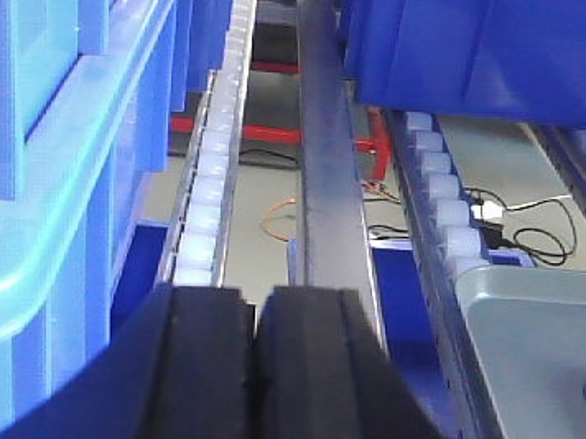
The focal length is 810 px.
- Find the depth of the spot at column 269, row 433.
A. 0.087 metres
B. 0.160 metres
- A
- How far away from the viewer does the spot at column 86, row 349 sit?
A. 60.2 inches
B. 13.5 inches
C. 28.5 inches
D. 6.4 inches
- B
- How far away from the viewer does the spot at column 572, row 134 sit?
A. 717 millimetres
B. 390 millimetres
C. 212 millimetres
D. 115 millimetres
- A
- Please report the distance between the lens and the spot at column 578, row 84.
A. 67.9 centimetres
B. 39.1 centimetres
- A
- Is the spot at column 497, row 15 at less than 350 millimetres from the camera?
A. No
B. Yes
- A
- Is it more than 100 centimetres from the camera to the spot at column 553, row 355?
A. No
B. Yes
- A
